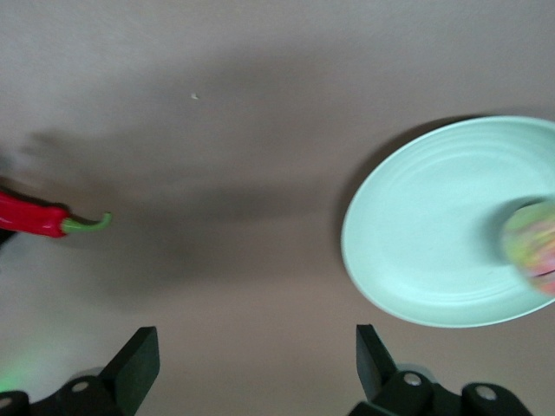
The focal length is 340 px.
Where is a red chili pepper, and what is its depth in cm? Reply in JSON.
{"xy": [20, 216], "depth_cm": 34.7}
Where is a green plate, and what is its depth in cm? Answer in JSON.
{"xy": [425, 218], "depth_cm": 31.4}
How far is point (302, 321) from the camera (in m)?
0.41
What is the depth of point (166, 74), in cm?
28.9
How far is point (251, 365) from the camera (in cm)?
47.2
